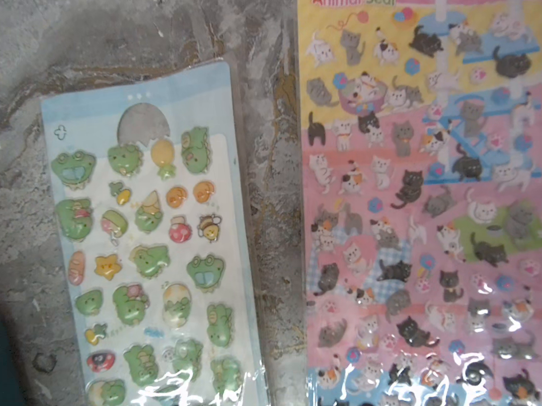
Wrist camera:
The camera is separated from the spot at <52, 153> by 176 mm.
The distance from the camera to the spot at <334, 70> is 152 mm.
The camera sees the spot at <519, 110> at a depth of 138 mm.
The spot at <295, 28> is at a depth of 157 mm.
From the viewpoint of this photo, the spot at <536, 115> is 137 mm away.
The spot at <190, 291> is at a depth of 160 mm.
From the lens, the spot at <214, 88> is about 162 mm away.
